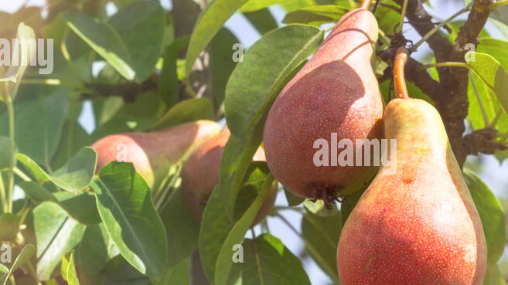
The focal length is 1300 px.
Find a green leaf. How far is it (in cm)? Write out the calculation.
Pixel: (247, 123)
Edge pixels: (205, 273), (285, 28)
Size in pixels = √((285 - 205)² + (273 - 28)²) = 258 px
Actual size ≈ 11.8 cm
Distance from the camera = focal length · actual size / size in pixels = 1300 · 11.8 / 258 = 59.5 cm
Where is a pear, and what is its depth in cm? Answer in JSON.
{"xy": [414, 231], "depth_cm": 50.1}
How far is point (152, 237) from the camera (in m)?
0.588
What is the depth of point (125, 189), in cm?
60.2
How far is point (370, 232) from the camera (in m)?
0.506
